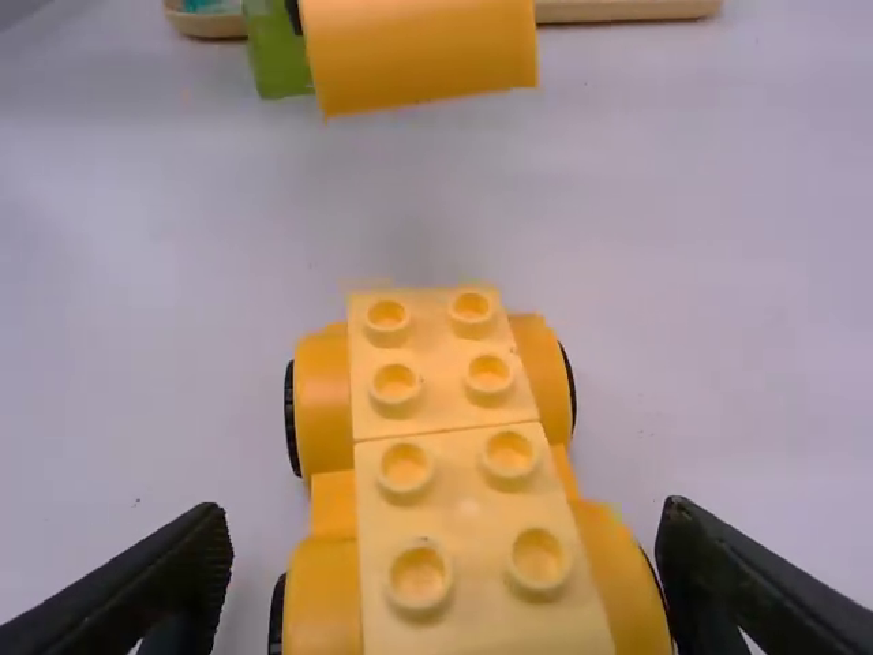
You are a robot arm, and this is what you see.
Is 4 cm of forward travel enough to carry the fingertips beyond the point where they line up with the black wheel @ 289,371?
yes
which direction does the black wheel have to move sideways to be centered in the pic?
right
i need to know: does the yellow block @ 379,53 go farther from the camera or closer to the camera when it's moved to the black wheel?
farther
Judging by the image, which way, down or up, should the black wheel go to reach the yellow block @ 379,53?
up
